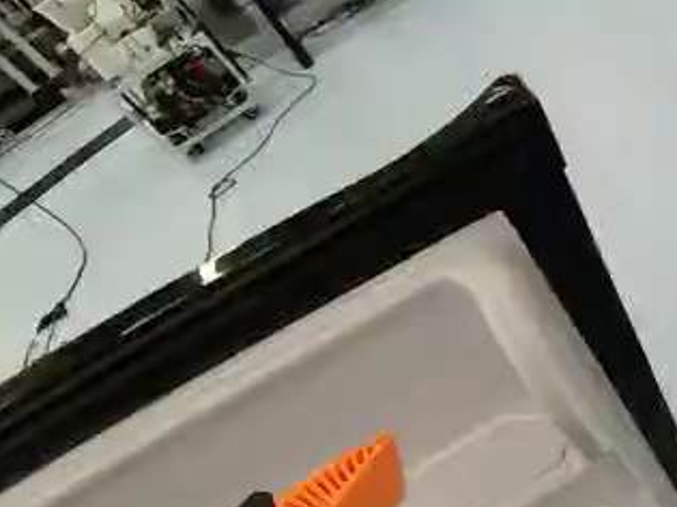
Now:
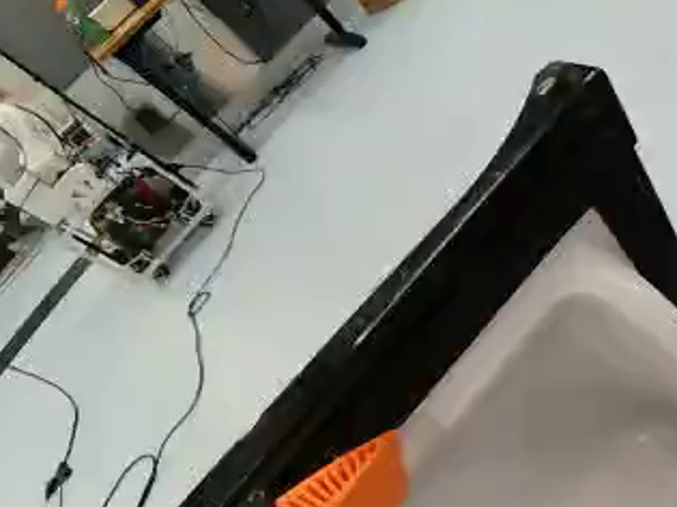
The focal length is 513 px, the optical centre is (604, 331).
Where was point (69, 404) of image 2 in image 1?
[80, 251]
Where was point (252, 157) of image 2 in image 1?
[308, 64]
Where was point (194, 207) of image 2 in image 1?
[241, 97]
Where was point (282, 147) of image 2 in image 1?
[339, 61]
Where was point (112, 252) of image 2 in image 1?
[155, 119]
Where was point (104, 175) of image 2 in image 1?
[165, 44]
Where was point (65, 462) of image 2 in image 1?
[62, 303]
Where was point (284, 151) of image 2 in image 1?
[340, 65]
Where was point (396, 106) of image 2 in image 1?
[453, 49]
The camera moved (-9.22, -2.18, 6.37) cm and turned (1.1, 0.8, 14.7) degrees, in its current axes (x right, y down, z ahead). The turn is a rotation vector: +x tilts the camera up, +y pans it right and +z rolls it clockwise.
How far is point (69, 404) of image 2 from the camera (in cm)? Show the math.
Same point in image 1: (80, 251)
Lens distortion: too large to triangulate
Depth by eye ~ 218.5 cm
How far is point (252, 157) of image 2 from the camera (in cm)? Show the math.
Same point in image 1: (308, 64)
Lens distortion: small
With the camera's turn undone = (308, 64) rotated by (-1.1, -0.8, -14.7) degrees = (244, 158)
Parallax in x = 244 - 252 = -8 px, too small to triangulate
Depth by eye ~ 269.4 cm
